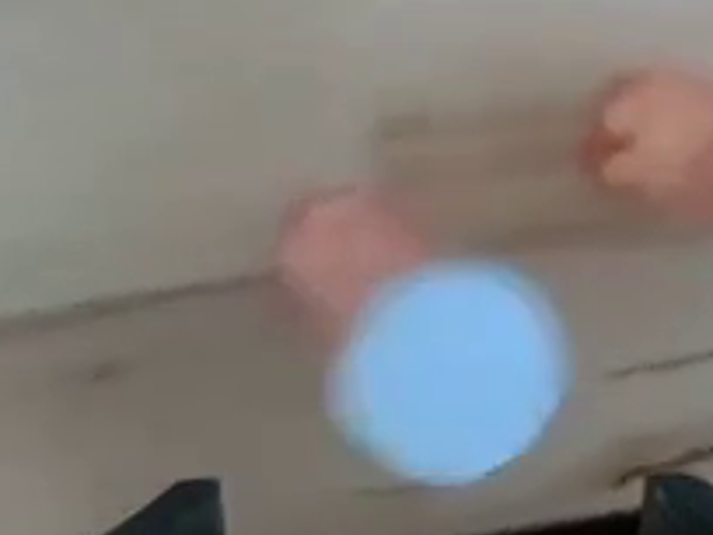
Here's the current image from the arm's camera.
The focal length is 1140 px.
distance camera the spot at pixel <12, 445>
Use m. A rough figure will do.
=> 0.18 meters
What is the depth value of the spot at pixel <358, 463> in m? A rough figure will do.
=> 0.20 meters
How far away from the viewer does the spot at pixel <539, 1> sit in m? A rough figure will do.
=> 0.18 meters
